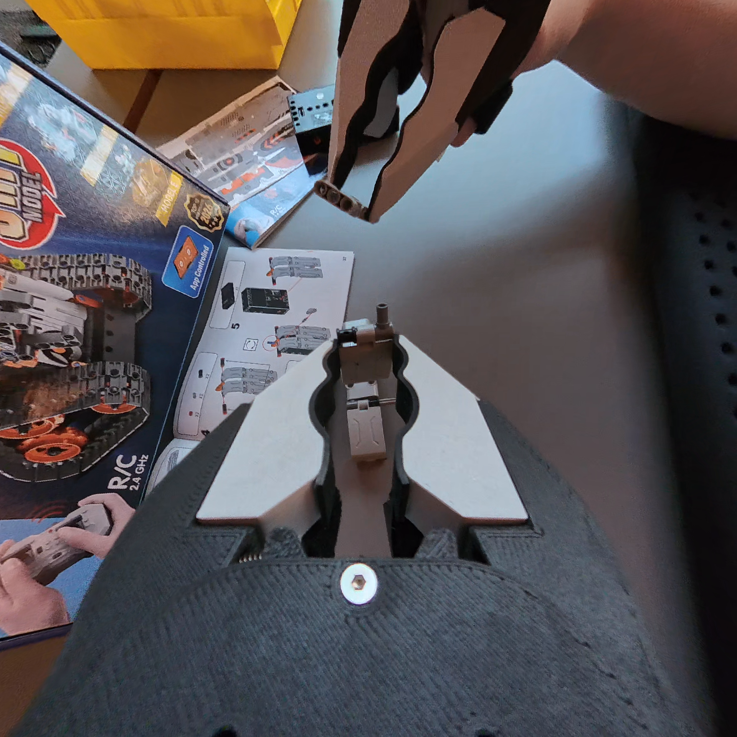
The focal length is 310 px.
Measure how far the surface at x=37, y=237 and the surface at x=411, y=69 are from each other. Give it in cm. 24.0 centimeters
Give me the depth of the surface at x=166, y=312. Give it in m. 0.229 meters
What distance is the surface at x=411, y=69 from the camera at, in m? 0.181 meters
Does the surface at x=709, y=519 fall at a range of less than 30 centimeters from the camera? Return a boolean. True
